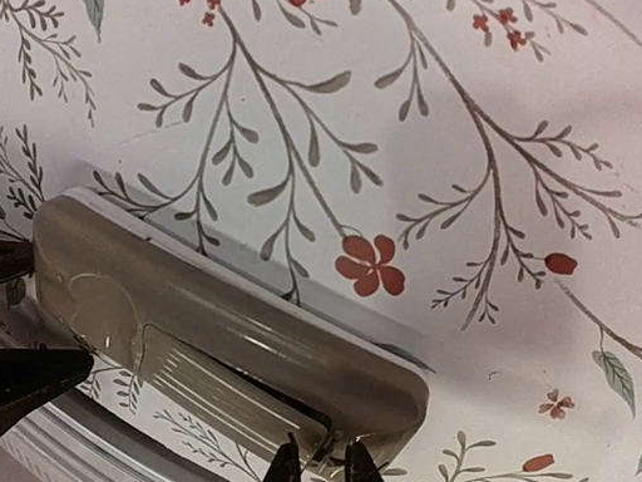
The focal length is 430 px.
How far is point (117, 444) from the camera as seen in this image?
18.6cm

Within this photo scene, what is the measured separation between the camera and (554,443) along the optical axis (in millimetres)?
110

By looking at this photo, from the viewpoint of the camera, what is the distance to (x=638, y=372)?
3.70 inches

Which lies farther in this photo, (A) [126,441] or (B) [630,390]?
(A) [126,441]

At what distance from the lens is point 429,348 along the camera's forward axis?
0.365 ft

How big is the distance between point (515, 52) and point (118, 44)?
4.25 inches

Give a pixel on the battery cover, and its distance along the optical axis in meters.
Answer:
[232,399], 0.105 meters

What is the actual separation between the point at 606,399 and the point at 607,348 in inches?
0.74

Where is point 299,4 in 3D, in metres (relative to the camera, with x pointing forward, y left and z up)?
(0.091, 0.005, 0.056)

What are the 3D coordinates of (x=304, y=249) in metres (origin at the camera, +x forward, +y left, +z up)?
(0.113, 0.004, -0.002)

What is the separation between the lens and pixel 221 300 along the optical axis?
4.12 inches

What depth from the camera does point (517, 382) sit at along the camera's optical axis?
10.7 cm

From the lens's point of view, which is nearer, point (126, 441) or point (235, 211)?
point (235, 211)

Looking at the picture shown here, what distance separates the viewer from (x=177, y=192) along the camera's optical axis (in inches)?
4.68

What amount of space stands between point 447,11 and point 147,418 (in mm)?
183

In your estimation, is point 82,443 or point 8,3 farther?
point 82,443

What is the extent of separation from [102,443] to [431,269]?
0.19 metres

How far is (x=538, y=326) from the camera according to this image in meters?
0.10
